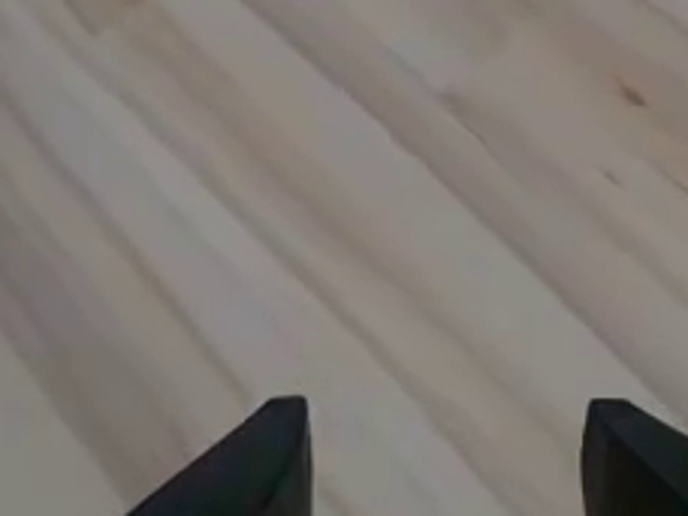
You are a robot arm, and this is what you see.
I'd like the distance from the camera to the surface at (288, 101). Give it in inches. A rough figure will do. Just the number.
14
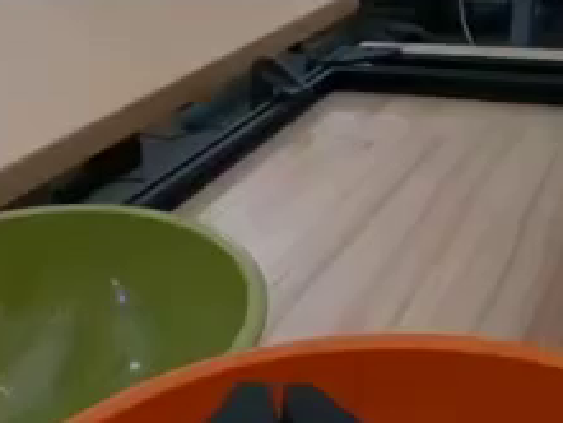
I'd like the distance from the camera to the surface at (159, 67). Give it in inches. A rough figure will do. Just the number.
31
